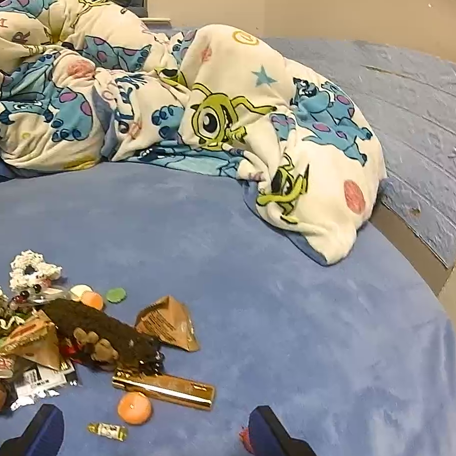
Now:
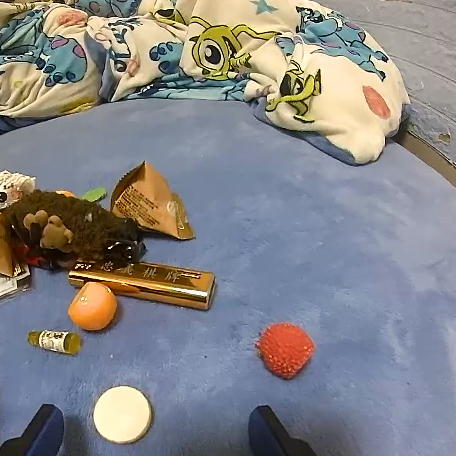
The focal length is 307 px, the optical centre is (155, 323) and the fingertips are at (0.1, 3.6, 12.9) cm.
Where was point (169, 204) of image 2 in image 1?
[183, 323]
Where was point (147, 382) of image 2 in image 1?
out of view
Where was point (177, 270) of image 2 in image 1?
[190, 383]
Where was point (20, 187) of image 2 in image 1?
[49, 276]
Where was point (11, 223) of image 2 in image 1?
[62, 332]
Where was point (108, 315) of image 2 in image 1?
[146, 415]
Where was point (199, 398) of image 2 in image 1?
out of view
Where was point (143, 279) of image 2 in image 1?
[167, 389]
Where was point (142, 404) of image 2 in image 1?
out of view
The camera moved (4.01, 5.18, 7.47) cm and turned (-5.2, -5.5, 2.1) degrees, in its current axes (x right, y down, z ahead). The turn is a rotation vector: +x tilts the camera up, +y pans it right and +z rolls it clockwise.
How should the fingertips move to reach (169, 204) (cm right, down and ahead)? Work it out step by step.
Match in image 1: (183, 323)
Lens distortion: too large to triangulate
Estimated depth: about 18.6 cm
Right of the camera: about 0.9 cm
Down from the camera: about -7.7 cm
From the fingertips = (right, down, depth) - fingertips = (0.9, -7.7, 18.6) - (0.1, 3.6, 12.9) = (0.8, -11.3, 5.7) cm
Between the fingers? no
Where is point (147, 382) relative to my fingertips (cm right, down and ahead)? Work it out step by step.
Match in image 1: out of view, so can't triangulate
Estimated depth: about 13.5 cm
Right of the camera = (x - centre x) * depth / focal length = (147 - 155) * 13.5 / 307 = -0.4 cm
Down from the camera = (y - centre y) * depth / focal length = (382 - 323) * 13.5 / 307 = 2.6 cm
From the fingertips = (right, down, depth) - fingertips = (-0.4, 2.6, 13.5) - (0.1, 3.6, 12.9) = (-0.5, -1.0, 0.6) cm
Between the fingers? maybe
